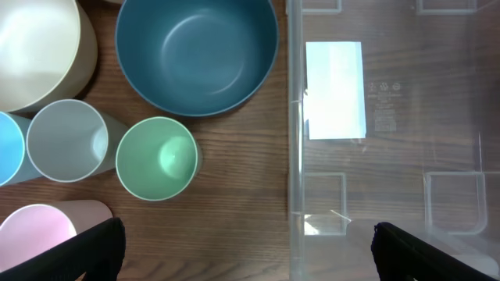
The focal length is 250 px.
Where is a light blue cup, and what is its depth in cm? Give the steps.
Pixel: (18, 171)
Endpoints: (20, 117), (20, 181)
Size in pixels = 181 − 117 = 64 px
Real size ≈ 6.2 cm
Depth = focal length × real size ÷ size in pixels = 250 × 6.2 ÷ 64 = 24.2 cm
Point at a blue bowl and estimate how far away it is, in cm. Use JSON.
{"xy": [197, 45], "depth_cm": 32.2}
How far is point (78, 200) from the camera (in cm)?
27.9
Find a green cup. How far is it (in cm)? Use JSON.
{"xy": [158, 154], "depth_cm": 30.9}
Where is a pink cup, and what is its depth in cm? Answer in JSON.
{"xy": [42, 225], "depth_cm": 26.8}
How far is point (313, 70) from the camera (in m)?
0.318
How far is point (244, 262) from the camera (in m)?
0.311
